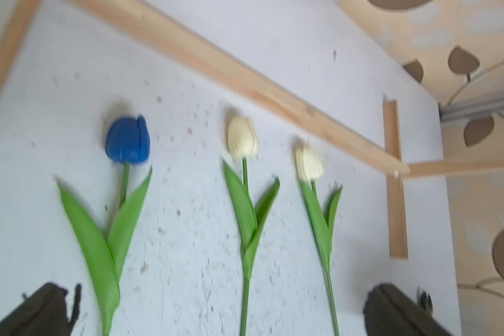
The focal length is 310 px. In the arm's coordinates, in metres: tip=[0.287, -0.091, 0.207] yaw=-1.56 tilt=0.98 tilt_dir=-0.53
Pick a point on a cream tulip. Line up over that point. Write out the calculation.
Cream tulip: pixel (240, 130)
Going straight down, the gripper lands at: (65, 260)
Gap right in the picture ≈ 0.156 m
Gap up in the picture ≈ 0.119 m
Picture right, in the arm's axes = (cos(yaw), sin(yaw)) = (cos(-1.56), sin(-1.56)) = (0.011, -1.000)
Picture up, in the arm's axes = (-sin(yaw), cos(yaw)) = (1.000, 0.011)
Move = gap right × picture right + gap up × picture up = 0.156 × (0.011, -1.000) + 0.119 × (1.000, 0.011) = (0.121, -0.155) m
New position = tip + move = (0.287, -0.091) + (0.121, -0.155) = (0.408, -0.246) m
Length of the move = √(0.121² + (-0.155)²) = 0.197 m
Lined up already (within 0.02 m)? 0.197 ≥ 0.02, so no
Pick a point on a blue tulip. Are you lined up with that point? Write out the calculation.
Blue tulip: pixel (129, 134)
Going straight down, the gripper lands at: (65, 260)
Gap right in the picture ≈ 0.031 m
Gap up in the picture ≈ 0.094 m
Picture right, in the arm's axes = (cos(yaw), sin(yaw)) = (cos(-1.56), sin(-1.56)) = (0.011, -1.000)
Picture up, in the arm's axes = (-sin(yaw), cos(yaw)) = (1.000, 0.011)
Move = gap right × picture right + gap up × picture up = 0.031 × (0.011, -1.000) + 0.094 × (1.000, 0.011) = (0.094, -0.030) m
New position = tip + move = (0.287, -0.091) + (0.094, -0.030) = (0.381, -0.121) m
Length of the move = √(0.094² + (-0.030)²) = 0.099 m
Lined up (within 0.02 m)? 0.099 ≥ 0.02, so no
